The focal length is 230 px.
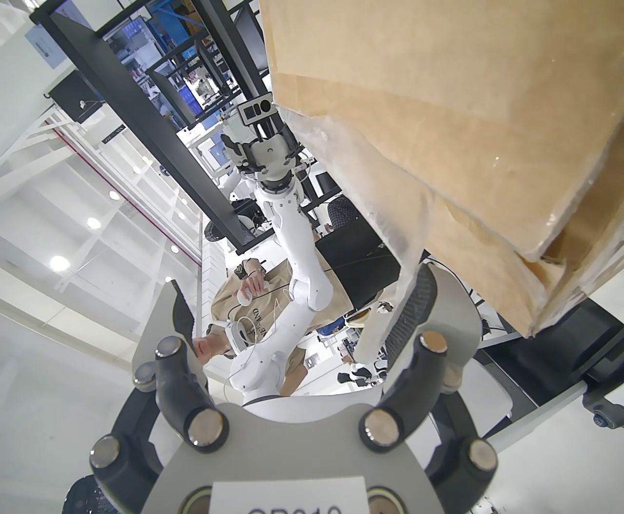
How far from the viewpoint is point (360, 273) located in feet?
3.044

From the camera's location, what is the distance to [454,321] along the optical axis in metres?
0.081

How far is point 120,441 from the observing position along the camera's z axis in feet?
0.200

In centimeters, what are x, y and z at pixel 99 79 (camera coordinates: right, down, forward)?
(-50.4, -44.4, 51.4)

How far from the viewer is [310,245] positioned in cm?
56.1

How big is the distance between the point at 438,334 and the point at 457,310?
0.043ft

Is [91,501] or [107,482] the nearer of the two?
[107,482]

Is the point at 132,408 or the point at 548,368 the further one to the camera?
the point at 548,368

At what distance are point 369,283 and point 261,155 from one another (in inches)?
27.79

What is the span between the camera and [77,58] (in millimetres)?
472

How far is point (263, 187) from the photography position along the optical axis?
0.446 meters

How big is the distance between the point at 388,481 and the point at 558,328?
80.8 centimetres

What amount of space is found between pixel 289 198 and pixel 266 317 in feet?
1.919

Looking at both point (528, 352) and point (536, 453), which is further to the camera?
point (528, 352)

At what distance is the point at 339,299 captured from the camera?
85.8 cm

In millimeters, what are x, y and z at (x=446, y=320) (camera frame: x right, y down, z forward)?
(49, 22, 81)

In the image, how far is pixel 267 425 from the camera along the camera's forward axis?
0.058m
